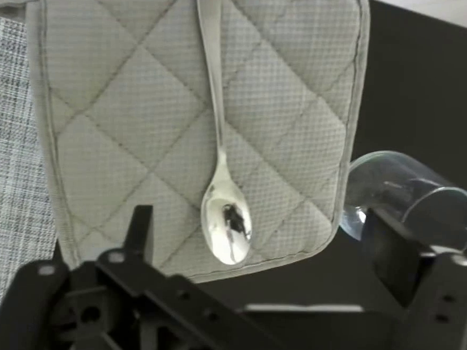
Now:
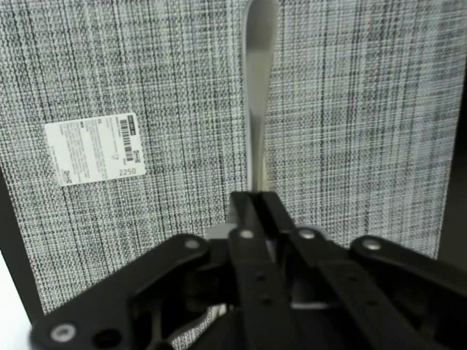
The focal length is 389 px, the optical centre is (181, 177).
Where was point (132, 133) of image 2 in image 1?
out of view
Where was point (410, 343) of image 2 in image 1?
on the gripper
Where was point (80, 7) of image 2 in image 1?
out of view
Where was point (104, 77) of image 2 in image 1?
out of view
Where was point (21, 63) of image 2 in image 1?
out of view
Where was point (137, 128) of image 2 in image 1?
out of view
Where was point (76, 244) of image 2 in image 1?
out of view
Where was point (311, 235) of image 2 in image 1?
on the gripper
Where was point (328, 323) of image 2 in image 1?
on the gripper
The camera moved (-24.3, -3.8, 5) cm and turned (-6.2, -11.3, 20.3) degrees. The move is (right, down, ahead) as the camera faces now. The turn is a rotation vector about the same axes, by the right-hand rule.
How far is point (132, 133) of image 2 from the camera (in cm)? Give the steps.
In image 1: out of view, so can't triangulate
Estimated depth ≈ 26.4 cm
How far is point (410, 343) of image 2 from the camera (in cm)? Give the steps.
In image 1: it moves with the camera, so can't triangulate
Estimated depth ≈ 7.4 cm
